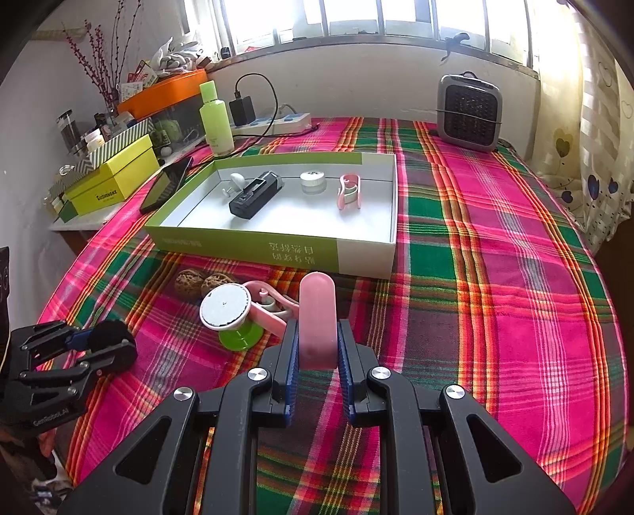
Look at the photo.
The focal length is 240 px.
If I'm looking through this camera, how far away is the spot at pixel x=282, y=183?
It's 27.8 centimetres away.
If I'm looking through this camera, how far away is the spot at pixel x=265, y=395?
It's 7.3 centimetres away.
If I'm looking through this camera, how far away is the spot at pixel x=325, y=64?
It's 46.9 centimetres away.
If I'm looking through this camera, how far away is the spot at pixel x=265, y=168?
It's 29.3 centimetres away.
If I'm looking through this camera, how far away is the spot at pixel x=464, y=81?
It's 25.4 centimetres away.
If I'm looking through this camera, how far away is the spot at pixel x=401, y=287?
It's 16.7 centimetres away.
